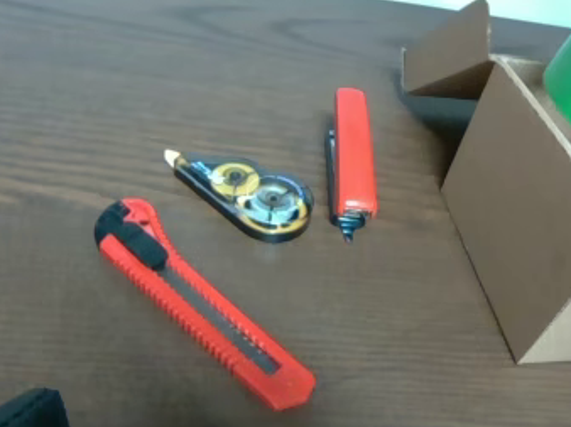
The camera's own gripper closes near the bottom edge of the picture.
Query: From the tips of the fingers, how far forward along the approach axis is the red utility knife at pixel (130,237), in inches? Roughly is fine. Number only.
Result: 7
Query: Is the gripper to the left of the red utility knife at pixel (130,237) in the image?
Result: nope
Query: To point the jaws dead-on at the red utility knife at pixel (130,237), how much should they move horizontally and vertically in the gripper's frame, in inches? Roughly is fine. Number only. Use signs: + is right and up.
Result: -4, -2
